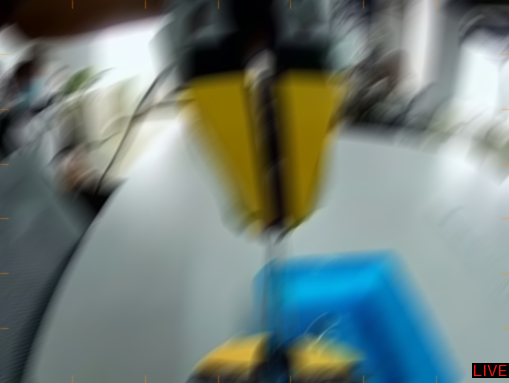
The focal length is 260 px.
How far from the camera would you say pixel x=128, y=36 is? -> ~3.478 m
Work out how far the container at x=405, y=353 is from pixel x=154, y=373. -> ~0.211 m
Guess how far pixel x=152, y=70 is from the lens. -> ~3.854 m
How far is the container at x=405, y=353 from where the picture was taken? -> ~0.159 m
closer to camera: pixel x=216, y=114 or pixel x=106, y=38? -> pixel x=216, y=114
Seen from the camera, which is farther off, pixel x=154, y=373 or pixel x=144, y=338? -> pixel x=144, y=338
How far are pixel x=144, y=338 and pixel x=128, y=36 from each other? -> ~4.750 m
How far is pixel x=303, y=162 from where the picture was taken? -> ~0.074 m
